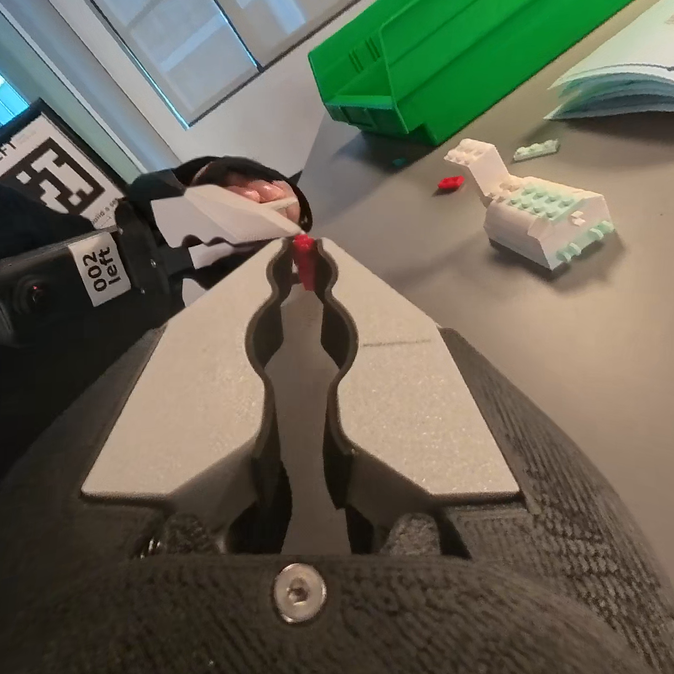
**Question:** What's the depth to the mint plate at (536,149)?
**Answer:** 0.265 m.

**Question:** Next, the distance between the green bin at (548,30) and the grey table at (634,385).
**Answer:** 0.315 m.

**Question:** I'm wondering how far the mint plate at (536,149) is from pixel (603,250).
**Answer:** 0.104 m.

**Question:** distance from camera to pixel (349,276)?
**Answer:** 0.114 m.

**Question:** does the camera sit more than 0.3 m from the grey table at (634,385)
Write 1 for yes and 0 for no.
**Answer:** 0

